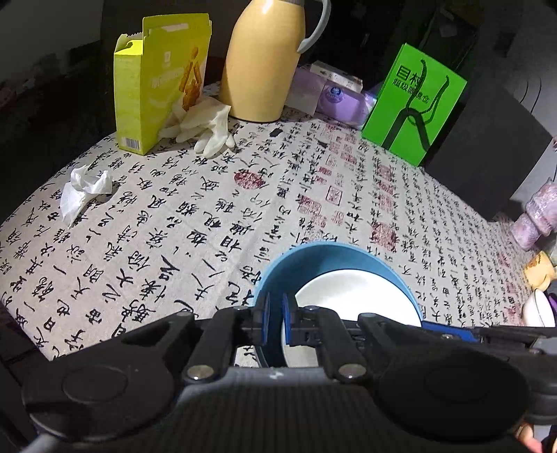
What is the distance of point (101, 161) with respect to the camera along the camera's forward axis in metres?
0.317

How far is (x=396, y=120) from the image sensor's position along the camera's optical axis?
56.8cm

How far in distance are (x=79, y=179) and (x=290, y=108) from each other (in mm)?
516

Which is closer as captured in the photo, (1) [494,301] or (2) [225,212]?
(2) [225,212]

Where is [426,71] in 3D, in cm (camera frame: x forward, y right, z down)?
(45.8, 35.6, -38.4)

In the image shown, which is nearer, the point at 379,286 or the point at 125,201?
the point at 379,286

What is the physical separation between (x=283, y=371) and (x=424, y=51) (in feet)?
11.545

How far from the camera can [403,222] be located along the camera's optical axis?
42.9 centimetres

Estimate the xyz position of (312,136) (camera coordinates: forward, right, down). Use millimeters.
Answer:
(533, 76, -206)

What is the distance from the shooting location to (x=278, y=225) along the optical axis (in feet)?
1.097

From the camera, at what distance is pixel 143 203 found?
29.3 centimetres

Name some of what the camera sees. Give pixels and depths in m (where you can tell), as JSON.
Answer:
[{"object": "blue bowl", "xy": [334, 268]}, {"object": "white plate", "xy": [355, 300], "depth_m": 0.201}, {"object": "tan jug", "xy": [265, 59], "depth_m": 0.406}, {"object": "green paper bag", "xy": [414, 105], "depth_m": 0.524}, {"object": "yellow carton", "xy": [160, 80], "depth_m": 0.302}, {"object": "pale glove", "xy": [205, 122], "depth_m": 0.391}]

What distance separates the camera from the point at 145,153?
0.353 metres

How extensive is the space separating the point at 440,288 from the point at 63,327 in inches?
19.45

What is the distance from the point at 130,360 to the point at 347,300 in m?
0.174

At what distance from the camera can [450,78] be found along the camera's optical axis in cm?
44.0

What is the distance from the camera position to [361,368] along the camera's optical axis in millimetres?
63

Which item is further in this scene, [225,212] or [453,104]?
[453,104]
